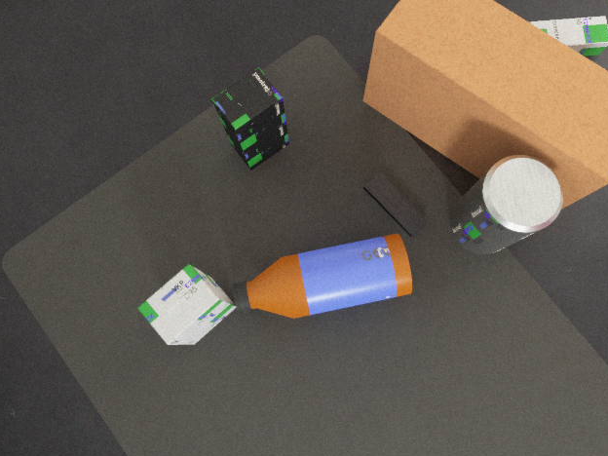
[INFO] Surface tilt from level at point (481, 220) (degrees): 90
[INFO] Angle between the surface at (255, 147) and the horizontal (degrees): 90
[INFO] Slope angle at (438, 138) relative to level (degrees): 90
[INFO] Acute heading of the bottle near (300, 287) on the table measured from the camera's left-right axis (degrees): 11
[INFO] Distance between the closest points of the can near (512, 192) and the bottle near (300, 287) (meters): 0.06
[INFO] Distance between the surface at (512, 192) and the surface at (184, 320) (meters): 0.29
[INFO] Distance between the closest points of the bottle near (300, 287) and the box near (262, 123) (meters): 0.10
